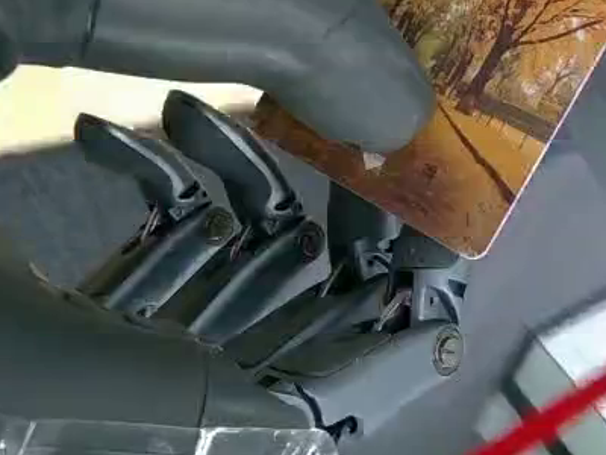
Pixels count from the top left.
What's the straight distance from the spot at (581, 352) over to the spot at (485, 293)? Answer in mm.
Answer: about 910 mm
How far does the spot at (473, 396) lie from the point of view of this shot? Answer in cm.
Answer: about 346.5 cm
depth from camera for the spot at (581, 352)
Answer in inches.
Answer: about 124.9 in
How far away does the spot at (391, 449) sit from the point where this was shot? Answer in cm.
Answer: about 335.2 cm
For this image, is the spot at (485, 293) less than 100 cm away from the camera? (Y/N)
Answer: N
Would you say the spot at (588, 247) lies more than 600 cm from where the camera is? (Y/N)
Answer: N
